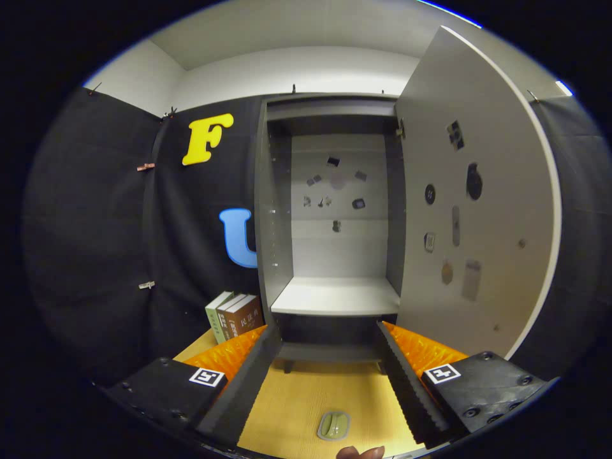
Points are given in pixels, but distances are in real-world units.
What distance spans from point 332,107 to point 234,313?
71.1cm

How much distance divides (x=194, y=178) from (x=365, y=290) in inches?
38.04

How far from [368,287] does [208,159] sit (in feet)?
3.230

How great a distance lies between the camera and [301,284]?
27.00 inches

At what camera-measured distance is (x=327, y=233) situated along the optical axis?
29.44 inches

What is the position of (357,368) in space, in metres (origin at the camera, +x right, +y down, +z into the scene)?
(0.163, 0.542, 0.542)

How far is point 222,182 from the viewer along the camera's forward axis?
3.031ft

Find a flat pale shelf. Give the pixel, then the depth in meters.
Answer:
[335, 296], 0.570 meters

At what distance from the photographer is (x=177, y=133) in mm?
926

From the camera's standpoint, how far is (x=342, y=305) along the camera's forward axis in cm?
49.9

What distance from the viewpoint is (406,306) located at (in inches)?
15.47

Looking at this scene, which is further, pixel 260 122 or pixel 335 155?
pixel 335 155

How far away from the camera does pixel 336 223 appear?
0.741 m

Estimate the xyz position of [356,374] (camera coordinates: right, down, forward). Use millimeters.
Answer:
(150, 545, 512)

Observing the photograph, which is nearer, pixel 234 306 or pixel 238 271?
pixel 234 306

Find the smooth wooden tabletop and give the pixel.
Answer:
(302, 395)

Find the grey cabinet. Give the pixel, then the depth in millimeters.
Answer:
[270,210], 548 millimeters

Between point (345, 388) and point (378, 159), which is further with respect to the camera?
point (378, 159)

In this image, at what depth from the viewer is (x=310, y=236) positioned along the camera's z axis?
0.759m

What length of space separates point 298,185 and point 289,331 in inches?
23.93
